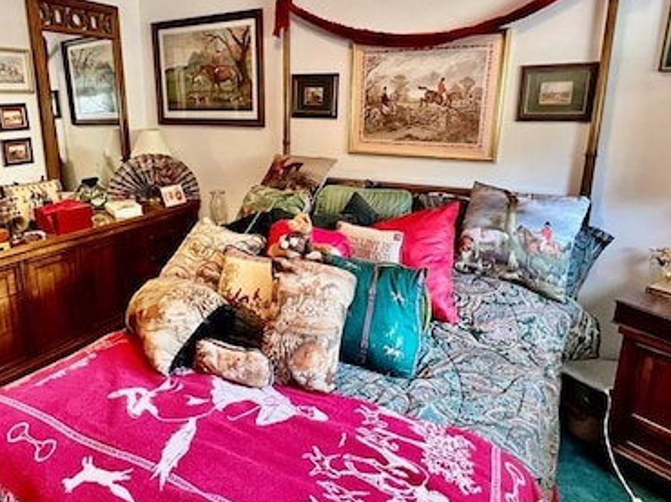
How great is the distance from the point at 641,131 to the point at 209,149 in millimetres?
2459

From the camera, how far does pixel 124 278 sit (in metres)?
2.83

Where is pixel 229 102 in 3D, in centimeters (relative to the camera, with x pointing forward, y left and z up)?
(316, 73, 101)

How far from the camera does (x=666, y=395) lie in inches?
78.4

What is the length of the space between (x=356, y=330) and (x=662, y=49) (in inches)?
68.4

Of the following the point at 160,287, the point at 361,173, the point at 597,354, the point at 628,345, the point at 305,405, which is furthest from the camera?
the point at 361,173

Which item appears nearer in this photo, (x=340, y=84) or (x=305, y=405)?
(x=305, y=405)

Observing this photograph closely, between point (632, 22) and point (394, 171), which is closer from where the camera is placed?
point (632, 22)

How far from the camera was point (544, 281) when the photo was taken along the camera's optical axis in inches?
87.2

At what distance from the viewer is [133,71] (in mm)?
3320

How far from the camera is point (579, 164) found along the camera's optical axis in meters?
2.40

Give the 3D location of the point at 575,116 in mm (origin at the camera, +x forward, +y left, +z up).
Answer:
(2347, -1068, 621)

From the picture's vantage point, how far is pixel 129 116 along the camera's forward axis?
3.34 metres

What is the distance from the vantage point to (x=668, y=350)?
1.93 meters

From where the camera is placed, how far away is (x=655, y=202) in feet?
7.54

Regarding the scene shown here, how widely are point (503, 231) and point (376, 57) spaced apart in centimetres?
117

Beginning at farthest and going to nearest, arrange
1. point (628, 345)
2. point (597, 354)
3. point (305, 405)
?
point (597, 354) → point (628, 345) → point (305, 405)

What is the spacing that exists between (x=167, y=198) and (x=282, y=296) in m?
1.85

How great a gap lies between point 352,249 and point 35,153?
2.05 metres

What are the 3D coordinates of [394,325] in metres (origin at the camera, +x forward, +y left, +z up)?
(1.66, -0.18, -0.24)

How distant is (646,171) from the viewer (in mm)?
2285

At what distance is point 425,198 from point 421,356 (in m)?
1.05
